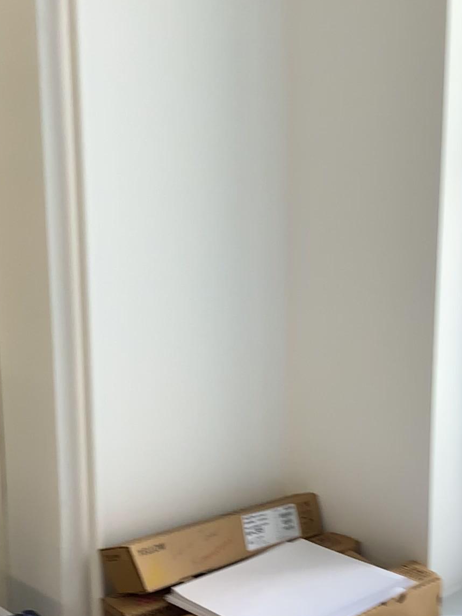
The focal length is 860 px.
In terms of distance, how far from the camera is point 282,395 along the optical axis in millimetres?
1617

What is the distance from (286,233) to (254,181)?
0.13 m

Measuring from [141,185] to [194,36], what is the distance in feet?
0.85

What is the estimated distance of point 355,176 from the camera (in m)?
1.49

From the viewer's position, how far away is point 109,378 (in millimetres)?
1317

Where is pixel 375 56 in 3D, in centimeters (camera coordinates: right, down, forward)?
(23, -41, 144)

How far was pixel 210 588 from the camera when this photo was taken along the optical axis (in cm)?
128

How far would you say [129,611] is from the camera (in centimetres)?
123

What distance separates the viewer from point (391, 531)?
149 cm

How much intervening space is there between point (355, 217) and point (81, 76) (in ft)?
1.75

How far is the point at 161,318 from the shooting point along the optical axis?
1.38m

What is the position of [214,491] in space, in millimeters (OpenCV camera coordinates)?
(-30, 324, 1501)

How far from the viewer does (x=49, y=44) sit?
1.20 m

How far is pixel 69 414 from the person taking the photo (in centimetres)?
125

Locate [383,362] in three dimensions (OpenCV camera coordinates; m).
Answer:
(0.26, 0.09, 1.49)
